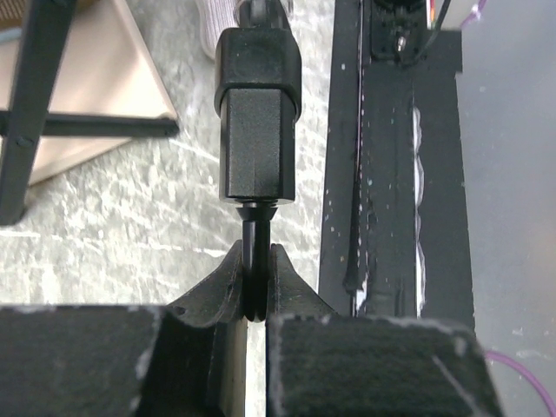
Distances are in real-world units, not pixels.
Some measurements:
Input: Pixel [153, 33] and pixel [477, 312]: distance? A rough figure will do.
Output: roughly 21 in
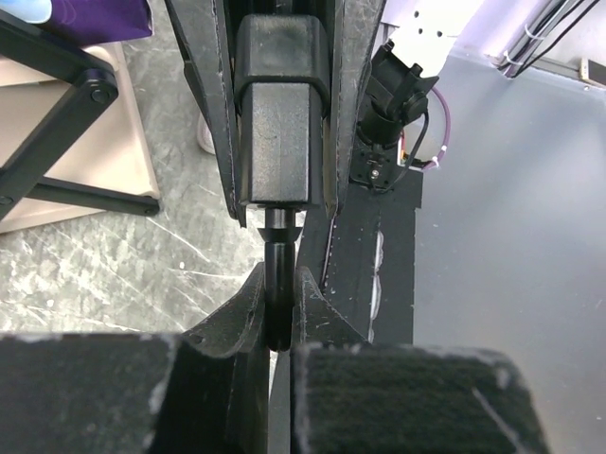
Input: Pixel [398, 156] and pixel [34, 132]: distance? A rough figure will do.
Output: roughly 18 in
